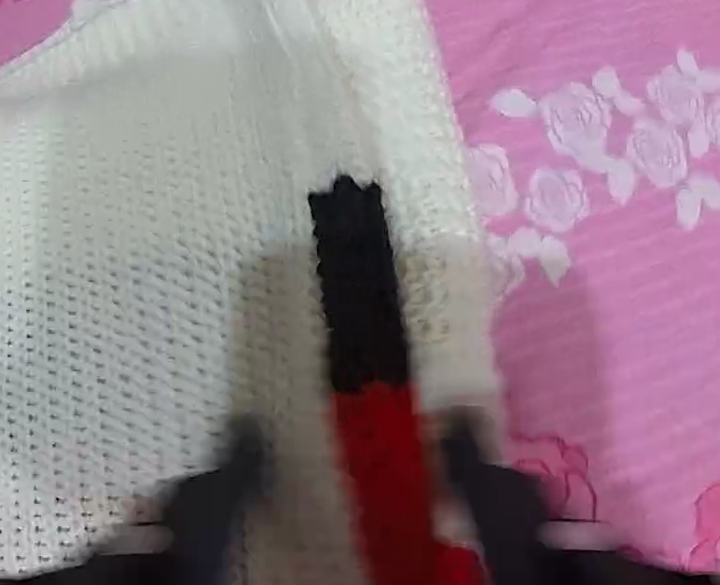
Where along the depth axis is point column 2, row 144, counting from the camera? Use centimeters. Roughly 16.6 cm
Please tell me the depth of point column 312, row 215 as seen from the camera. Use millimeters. Roughly 130 mm
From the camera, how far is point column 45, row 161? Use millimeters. Roughly 160 mm
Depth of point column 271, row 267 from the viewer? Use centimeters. Roughly 13.1 cm
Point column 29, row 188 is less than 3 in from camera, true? No
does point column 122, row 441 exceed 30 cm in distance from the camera No
